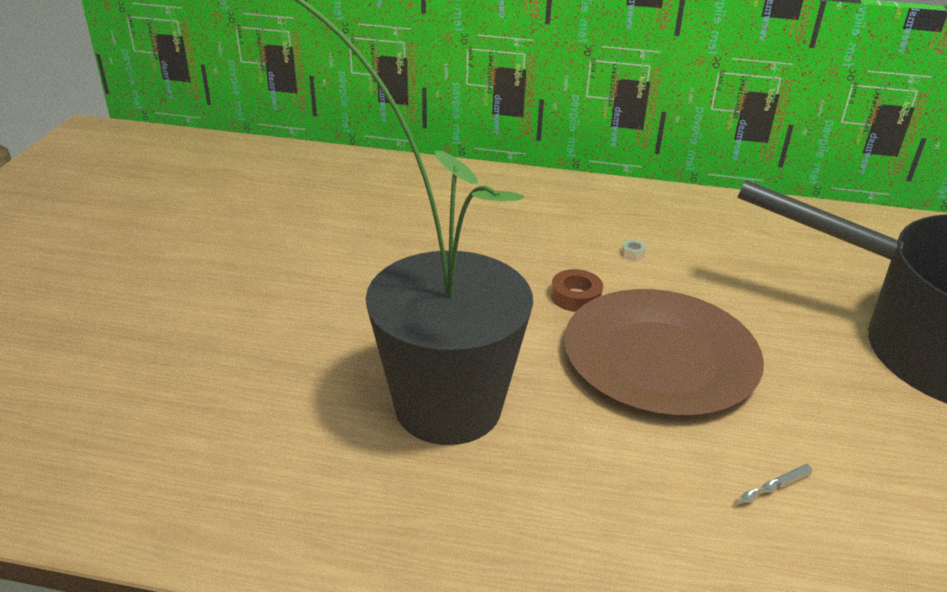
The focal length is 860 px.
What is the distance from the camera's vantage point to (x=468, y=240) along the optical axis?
1.086 metres

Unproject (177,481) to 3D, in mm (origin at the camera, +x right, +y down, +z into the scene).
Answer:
(-261, 163, 754)

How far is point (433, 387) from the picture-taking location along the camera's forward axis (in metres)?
0.738

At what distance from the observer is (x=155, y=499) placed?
0.738 metres

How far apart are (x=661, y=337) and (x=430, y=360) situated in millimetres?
322

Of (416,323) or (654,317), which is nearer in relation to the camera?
(416,323)

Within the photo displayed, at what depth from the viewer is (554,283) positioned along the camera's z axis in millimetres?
980

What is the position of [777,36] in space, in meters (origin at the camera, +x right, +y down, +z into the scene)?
(0.418, -0.357, 1.181)

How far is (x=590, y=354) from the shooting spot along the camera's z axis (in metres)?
0.892

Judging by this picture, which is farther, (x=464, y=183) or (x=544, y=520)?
(x=464, y=183)

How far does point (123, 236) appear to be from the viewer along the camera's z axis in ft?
3.519

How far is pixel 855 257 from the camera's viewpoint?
107.6cm

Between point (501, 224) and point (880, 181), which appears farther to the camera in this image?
point (880, 181)

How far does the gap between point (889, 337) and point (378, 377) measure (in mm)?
532

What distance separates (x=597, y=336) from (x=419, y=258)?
9.04 inches

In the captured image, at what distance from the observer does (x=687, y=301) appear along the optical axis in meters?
0.964
